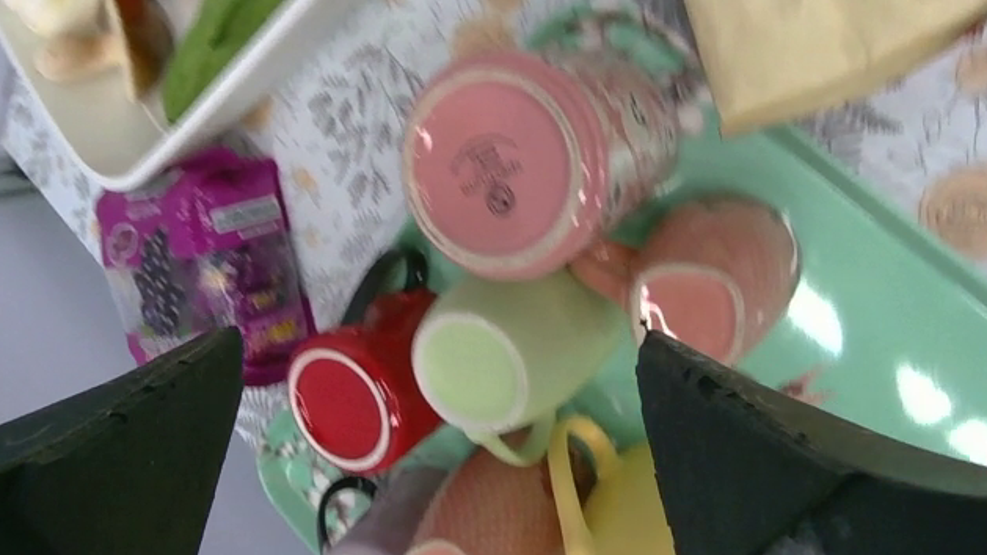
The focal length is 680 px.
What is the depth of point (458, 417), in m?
0.30
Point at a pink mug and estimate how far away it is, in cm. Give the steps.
Pixel: (703, 284)
Edges: (657, 225), (765, 332)
Apparent size = sqrt((765 - 657)^2 + (332 - 225)^2) = 152 px
Actual size ≈ 6.0 cm
Distance = focal length * actual size / apparent size = 680 * 6.0 / 152 = 26.8 cm
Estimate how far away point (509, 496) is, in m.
0.35
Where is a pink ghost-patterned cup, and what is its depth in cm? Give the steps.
Pixel: (542, 130)
Edges: (542, 54), (542, 275)
Apparent size = 275 - 54 = 221 px
Actual size ≈ 7.8 cm
Distance = focal length * actual size / apparent size = 680 * 7.8 / 221 = 24.0 cm
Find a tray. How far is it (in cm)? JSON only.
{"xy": [126, 146], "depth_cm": 46.6}
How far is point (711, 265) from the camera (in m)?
0.25
